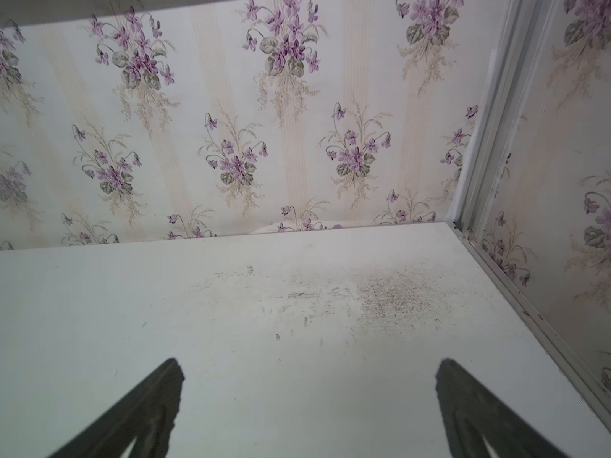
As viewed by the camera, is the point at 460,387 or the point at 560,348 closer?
the point at 460,387

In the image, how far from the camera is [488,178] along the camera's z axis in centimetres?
46.9

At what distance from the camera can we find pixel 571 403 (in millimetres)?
253

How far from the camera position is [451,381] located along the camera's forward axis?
3.39 inches

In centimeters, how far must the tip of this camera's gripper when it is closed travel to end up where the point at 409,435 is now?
20.9

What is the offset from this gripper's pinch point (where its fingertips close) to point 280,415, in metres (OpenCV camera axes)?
(-0.024, 0.119, 0.155)

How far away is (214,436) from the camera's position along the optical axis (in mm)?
238

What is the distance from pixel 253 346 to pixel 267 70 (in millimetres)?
378

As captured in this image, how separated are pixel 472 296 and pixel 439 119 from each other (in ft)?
0.912

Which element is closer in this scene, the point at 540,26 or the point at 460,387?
the point at 460,387

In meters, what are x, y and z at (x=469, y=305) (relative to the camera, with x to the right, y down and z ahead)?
(0.219, 0.096, 0.349)

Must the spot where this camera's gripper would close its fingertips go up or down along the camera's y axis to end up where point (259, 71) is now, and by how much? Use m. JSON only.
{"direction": "up", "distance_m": 0.283}

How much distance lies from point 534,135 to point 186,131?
1.789 ft

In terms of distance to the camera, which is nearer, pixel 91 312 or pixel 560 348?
pixel 560 348

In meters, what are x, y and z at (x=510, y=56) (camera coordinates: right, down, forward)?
(0.303, -0.238, 0.384)

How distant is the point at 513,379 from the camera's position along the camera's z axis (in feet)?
0.888

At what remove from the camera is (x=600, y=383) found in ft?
0.964

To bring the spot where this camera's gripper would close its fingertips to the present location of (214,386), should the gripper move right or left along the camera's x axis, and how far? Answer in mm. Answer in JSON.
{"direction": "left", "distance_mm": 98}

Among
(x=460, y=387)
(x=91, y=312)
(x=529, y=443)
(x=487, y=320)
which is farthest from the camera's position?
(x=91, y=312)

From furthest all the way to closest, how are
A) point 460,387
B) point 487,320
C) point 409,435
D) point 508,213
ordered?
point 508,213
point 487,320
point 409,435
point 460,387

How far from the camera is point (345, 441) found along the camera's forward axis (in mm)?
232

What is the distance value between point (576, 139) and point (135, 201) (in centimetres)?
70.3

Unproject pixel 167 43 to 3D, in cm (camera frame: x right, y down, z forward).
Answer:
(-21.0, -26.2, 38.4)

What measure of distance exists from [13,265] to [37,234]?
7.9 centimetres

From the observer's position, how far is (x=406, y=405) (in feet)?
0.833

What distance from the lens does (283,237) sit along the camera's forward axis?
49.8 cm

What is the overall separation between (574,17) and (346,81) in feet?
0.898
